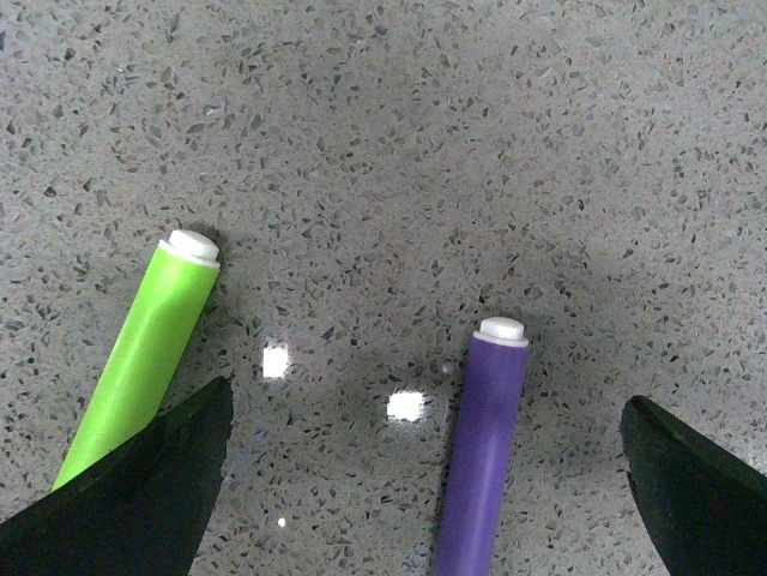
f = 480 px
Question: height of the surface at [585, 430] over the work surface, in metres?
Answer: about 0.000 meters

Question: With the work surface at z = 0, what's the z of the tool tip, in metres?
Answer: about 0.029 meters

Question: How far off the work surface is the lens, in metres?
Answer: about 0.127 meters

